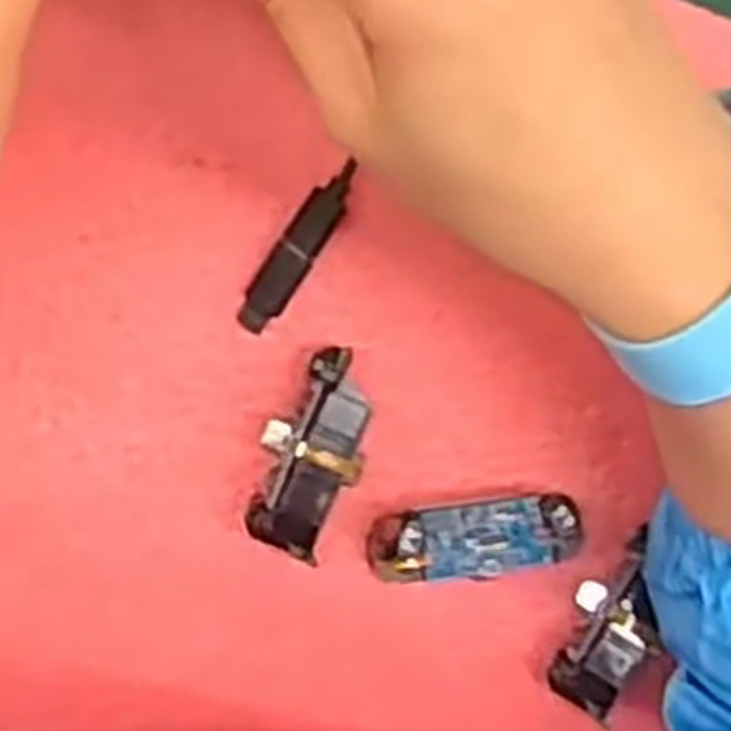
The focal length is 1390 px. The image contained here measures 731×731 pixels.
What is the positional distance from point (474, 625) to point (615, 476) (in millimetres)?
58

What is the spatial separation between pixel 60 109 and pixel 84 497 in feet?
0.330

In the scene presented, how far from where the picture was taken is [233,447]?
0.373 m

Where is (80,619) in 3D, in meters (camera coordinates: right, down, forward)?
(-0.077, 0.069, 0.368)

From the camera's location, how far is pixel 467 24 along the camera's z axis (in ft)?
0.728

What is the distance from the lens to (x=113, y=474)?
14.45 inches

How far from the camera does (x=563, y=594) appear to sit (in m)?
0.393

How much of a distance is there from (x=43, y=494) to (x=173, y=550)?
0.124 ft

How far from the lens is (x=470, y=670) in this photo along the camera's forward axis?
0.394 m

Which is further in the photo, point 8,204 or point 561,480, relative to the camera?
point 561,480

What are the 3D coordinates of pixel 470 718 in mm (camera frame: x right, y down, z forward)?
(30, 101, 395)

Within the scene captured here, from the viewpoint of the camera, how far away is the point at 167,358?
36.7cm

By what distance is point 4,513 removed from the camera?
1.192 ft

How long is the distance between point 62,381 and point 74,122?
6.6 cm

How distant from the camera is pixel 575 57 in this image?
0.771ft

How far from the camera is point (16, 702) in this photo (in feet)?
1.206

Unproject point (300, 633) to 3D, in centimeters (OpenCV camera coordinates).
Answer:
(-1.8, 7.4, 38.1)

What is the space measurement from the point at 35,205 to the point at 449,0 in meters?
0.166

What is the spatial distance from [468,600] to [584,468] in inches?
1.95
